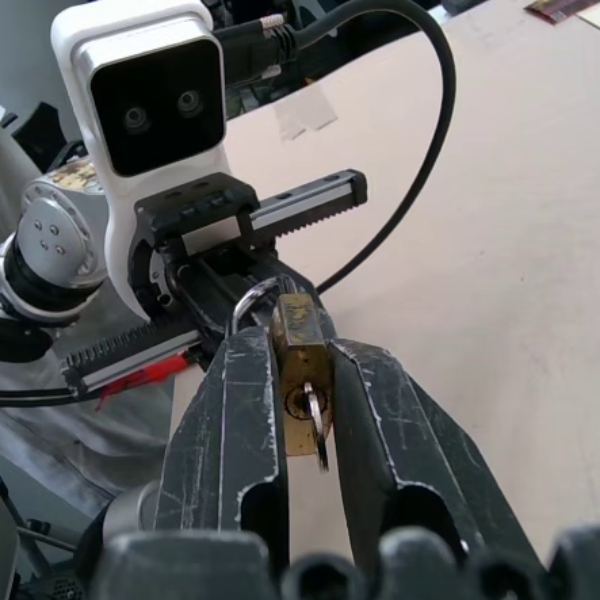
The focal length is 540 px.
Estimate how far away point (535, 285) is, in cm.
29.4
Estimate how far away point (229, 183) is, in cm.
17.7
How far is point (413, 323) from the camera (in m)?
0.31
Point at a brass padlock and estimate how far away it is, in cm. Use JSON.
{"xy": [302, 365], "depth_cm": 9.4}
